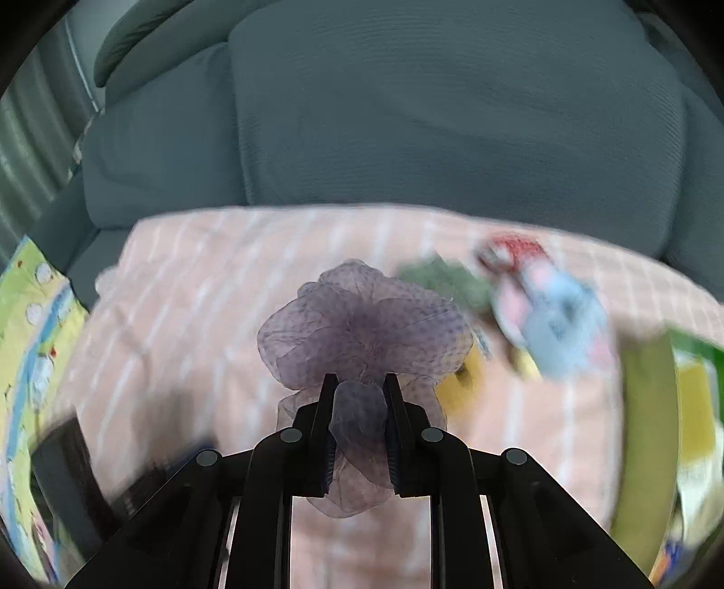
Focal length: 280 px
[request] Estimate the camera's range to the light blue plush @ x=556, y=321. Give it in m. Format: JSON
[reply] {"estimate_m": 0.169}
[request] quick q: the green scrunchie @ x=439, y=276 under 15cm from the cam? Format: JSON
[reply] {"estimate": false}
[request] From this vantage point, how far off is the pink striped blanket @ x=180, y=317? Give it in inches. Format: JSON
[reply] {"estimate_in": 11.9}
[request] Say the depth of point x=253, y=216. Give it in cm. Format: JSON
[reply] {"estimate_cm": 39.2}
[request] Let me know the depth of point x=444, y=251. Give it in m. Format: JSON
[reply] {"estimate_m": 0.290}
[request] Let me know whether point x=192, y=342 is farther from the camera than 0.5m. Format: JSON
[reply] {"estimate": false}
